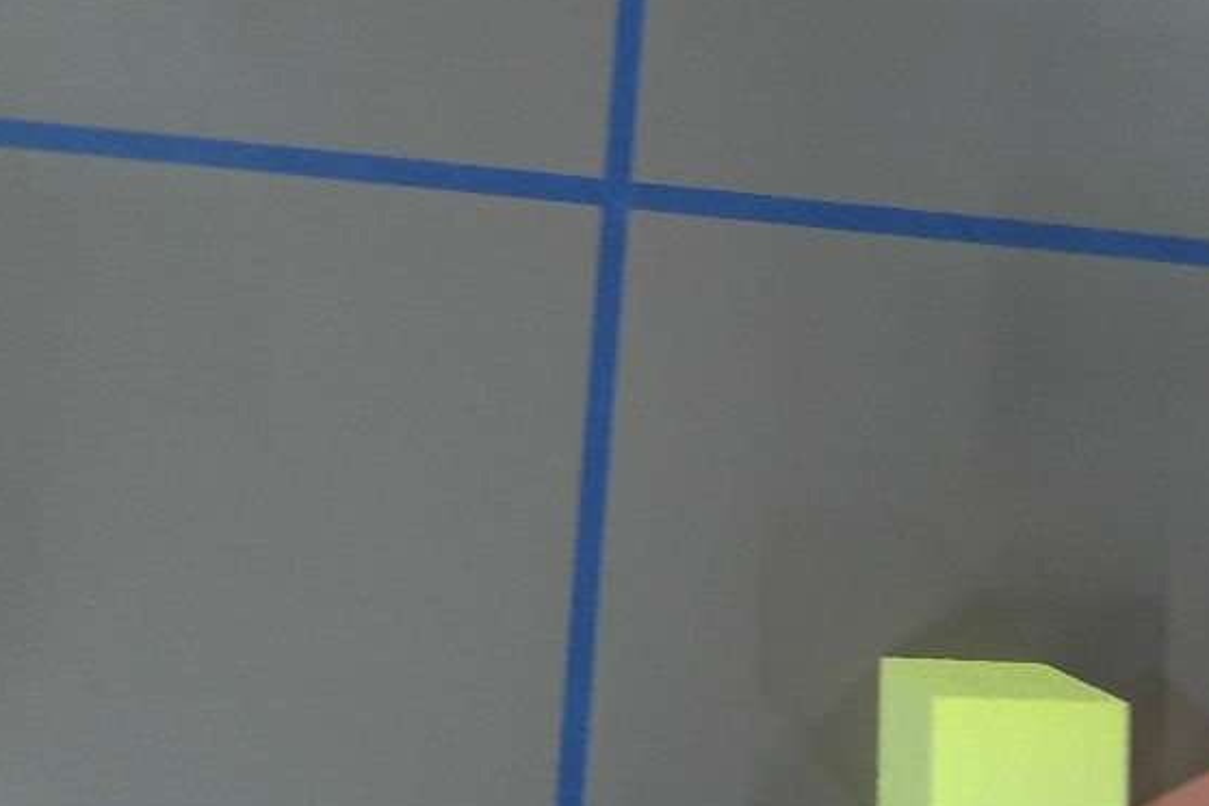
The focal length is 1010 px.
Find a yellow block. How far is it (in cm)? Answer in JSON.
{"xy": [1002, 783], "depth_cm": 29.5}
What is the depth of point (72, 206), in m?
0.36
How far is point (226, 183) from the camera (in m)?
0.36
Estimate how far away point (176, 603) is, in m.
0.36
